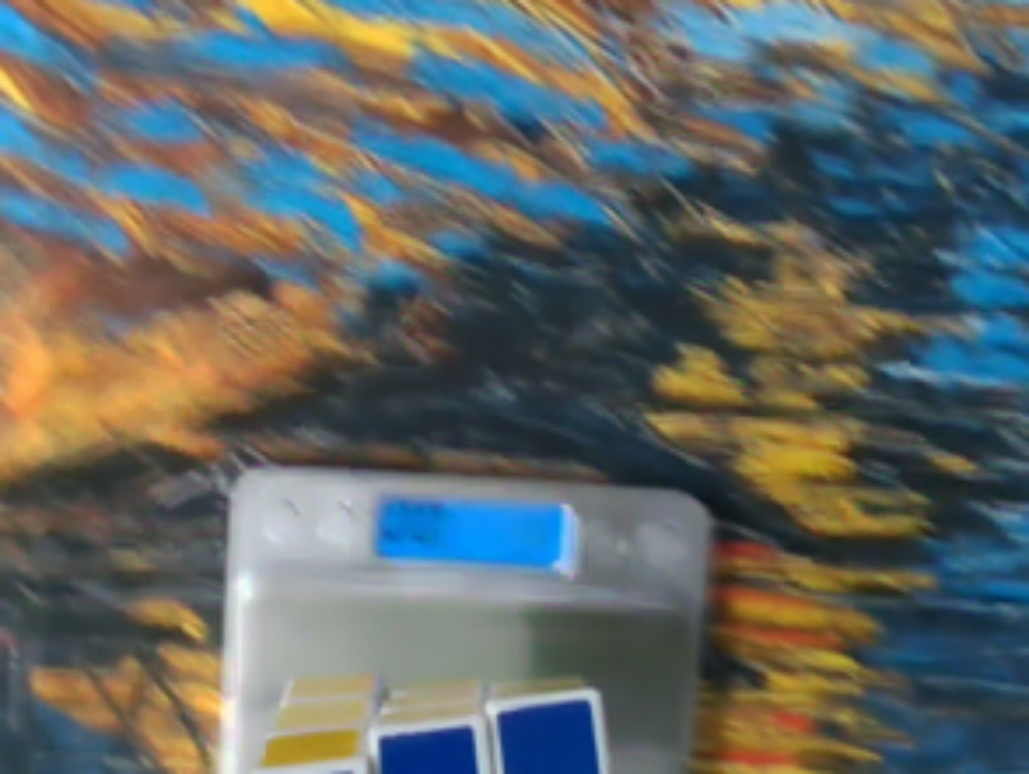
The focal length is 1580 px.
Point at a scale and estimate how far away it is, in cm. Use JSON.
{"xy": [428, 583], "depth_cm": 35.0}
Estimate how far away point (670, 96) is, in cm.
34.5
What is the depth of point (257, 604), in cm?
34.9
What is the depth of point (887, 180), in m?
0.347
